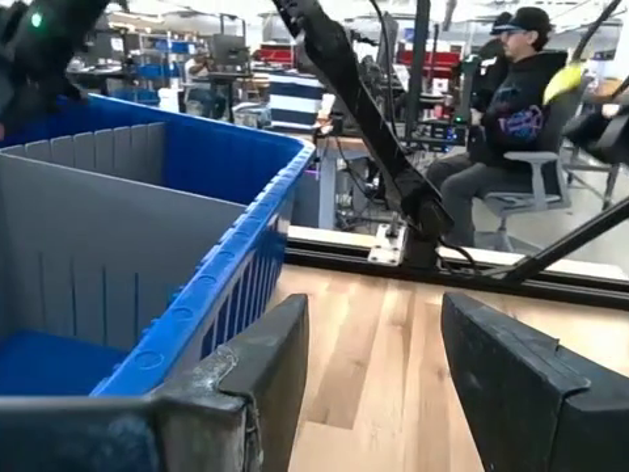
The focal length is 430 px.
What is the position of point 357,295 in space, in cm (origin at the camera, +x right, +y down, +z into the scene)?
(6.4, 8.8, 62.6)

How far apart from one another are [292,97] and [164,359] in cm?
212.9

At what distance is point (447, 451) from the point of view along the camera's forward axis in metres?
0.364

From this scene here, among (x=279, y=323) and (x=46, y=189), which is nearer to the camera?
(x=279, y=323)

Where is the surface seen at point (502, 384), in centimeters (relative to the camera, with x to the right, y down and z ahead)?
(3.4, 2.7, 7.3)

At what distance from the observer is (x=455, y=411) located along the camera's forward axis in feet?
1.346

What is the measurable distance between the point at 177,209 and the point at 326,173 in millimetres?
2079

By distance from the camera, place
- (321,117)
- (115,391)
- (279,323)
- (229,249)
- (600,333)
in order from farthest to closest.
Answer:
(321,117) → (600,333) → (229,249) → (115,391) → (279,323)

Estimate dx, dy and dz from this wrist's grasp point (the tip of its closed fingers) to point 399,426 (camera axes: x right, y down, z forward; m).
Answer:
(0.062, 0.158, 0.281)

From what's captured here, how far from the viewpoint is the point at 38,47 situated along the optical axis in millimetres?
454

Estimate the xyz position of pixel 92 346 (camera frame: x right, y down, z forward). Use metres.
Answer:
(-0.226, 0.113, 0.446)

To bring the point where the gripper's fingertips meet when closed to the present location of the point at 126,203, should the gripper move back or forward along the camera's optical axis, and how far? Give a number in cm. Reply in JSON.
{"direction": "forward", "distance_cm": 28.6}

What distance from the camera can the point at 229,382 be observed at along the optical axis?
0.063 meters

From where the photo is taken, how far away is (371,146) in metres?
0.578

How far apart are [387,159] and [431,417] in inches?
13.40

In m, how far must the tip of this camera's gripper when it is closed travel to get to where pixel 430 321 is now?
0.487

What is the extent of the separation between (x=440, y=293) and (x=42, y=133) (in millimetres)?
600

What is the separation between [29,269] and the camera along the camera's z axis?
0.421 metres

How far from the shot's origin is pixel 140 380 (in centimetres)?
15.2

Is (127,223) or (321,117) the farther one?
(321,117)

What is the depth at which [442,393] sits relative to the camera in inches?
17.02

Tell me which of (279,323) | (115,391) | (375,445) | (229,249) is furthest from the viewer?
(375,445)

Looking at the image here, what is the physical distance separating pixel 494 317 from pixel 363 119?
0.502m

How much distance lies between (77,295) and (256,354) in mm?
426

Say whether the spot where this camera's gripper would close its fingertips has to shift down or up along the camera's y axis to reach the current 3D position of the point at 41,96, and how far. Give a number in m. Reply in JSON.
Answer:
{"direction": "up", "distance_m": 0.174}

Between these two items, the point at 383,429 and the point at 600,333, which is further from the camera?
the point at 600,333

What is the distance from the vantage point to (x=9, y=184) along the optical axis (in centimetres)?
39.1
